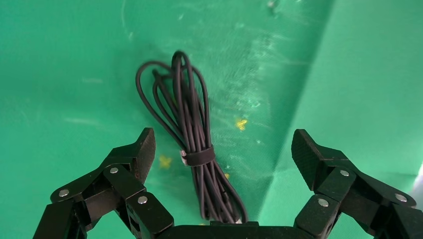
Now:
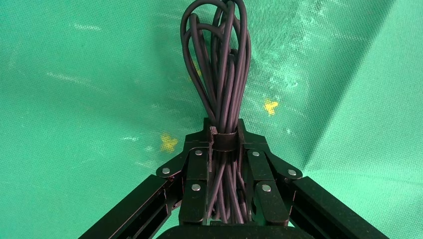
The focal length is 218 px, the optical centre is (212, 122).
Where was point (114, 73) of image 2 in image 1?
[114, 112]
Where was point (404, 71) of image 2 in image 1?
[342, 84]
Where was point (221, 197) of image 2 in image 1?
[210, 201]
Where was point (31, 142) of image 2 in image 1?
[53, 173]
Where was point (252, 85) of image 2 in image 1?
[224, 109]
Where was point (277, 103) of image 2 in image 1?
[246, 121]
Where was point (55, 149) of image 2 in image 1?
[72, 176]
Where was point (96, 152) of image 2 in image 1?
hidden
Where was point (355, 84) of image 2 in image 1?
[305, 98]
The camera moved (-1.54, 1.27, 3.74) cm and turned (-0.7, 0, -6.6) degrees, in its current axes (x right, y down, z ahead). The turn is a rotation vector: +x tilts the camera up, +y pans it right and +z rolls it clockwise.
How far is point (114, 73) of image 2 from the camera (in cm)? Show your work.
In image 1: (114, 112)
Lens distortion: small
Corrected for the turn = (114, 112) rotated by (0.7, 0, 6.6) degrees = (116, 98)
Disparity in y = 98 − 73 = 25 px
Pixels from centre = 98 − 122 = -24 px
Depth = (focal length × move down − pixels from centre × move ahead) / disparity = (218 × 1.27 − (-24) × 3.74) / 25 = (276.86 − (-89.76)) / 25 = 366.62 / 25 = 14.7 cm
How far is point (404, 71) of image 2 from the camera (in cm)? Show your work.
In image 1: (342, 84)
Lens distortion: small
Corrected for the turn = (342, 84) rotated by (0.7, 0, 6.6) degrees = (346, 96)
Disparity in x = 346 − 404 = -58 px
Pixels from centre = 346 − 212 = 134 px
Depth = (focal length × move right − pixels from centre × move ahead) / disparity = (218 × (-1.54) − 134 × 3.74) / (-58) = (-335.72 − 501.16) / (-58) = -836.88 / (-58) = 14.4 cm
